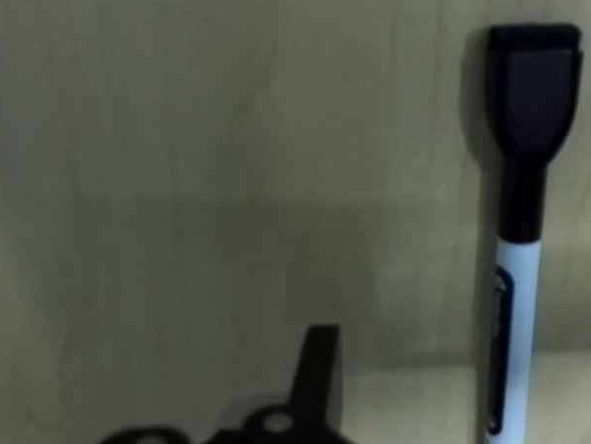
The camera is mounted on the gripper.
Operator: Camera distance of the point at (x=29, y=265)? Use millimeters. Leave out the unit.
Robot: 170
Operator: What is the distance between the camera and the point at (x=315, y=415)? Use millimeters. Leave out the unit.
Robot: 118
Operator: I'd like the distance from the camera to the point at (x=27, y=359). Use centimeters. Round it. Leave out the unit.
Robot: 18
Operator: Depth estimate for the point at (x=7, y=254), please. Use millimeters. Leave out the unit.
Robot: 169
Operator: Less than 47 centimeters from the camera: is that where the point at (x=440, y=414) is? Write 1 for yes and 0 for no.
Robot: 1
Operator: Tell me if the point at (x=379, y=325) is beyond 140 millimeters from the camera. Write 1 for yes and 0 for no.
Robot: 1
